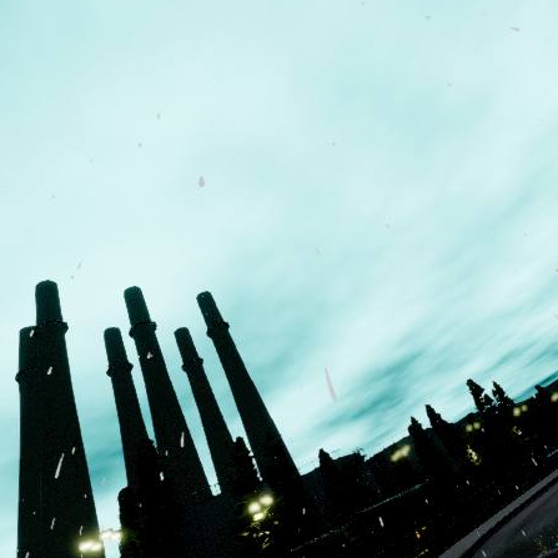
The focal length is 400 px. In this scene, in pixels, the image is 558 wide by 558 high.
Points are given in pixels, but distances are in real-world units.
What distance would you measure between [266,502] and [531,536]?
24.1 meters

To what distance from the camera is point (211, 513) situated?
144 feet

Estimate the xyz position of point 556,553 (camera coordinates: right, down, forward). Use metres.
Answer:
(1.53, 1.51, 2.48)

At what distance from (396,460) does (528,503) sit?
28.4m

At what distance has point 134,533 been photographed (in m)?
39.0

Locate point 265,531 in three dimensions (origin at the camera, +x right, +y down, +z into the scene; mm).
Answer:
(-1555, 22905, 38899)

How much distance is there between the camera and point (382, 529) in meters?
34.9

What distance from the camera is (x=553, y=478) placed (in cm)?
4363

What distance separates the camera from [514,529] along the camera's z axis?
91.3 ft

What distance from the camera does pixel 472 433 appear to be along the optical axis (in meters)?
79.9

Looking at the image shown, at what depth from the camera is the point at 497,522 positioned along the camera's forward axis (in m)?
33.6

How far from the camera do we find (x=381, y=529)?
35021 millimetres

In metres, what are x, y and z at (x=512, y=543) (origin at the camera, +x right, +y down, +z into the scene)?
(12.26, 13.92, 23.51)

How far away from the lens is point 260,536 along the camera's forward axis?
38.6m
